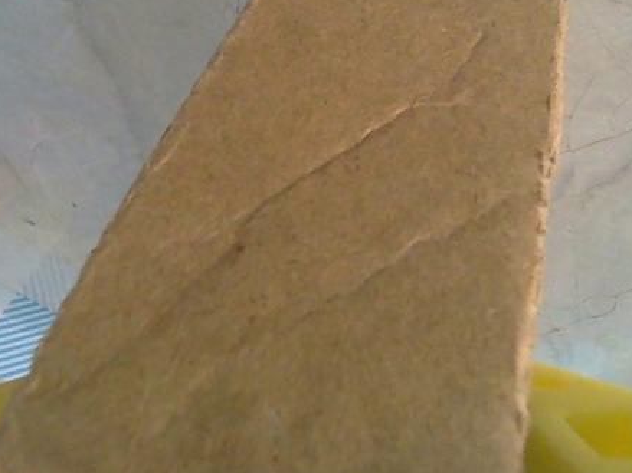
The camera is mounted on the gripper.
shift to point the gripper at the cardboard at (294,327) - 0.00 m to the left / 0.03 m up
